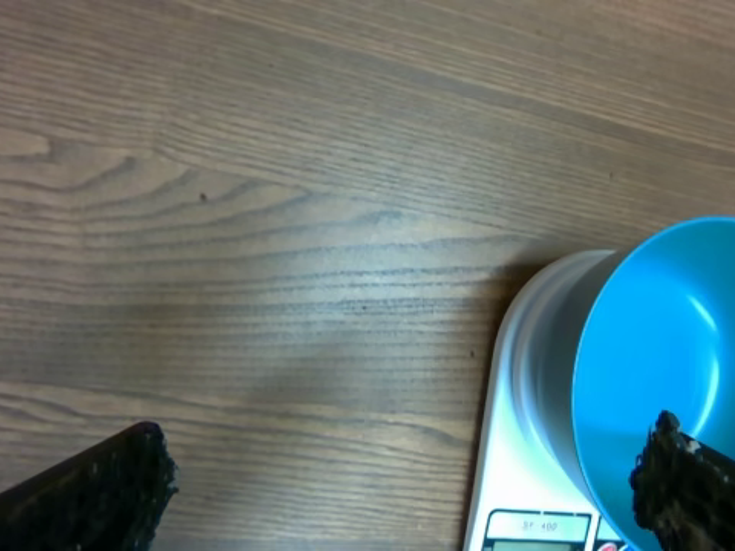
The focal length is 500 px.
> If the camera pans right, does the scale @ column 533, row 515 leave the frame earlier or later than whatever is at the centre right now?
later
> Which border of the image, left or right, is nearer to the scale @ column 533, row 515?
right
